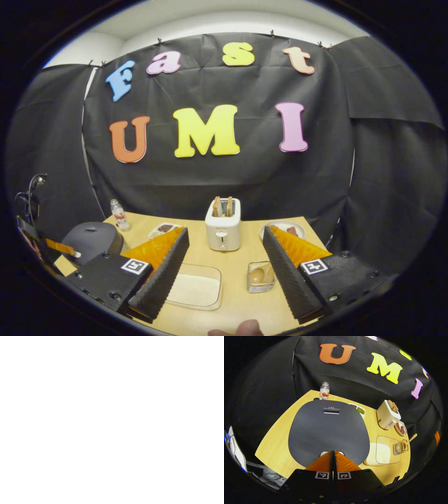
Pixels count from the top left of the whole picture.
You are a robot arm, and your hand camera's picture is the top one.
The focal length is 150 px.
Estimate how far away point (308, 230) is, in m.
0.571
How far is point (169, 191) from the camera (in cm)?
84.7
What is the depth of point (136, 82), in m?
0.702
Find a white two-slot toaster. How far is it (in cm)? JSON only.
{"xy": [223, 226], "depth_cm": 47.9}
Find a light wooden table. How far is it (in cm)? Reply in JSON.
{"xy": [244, 261], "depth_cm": 45.4}
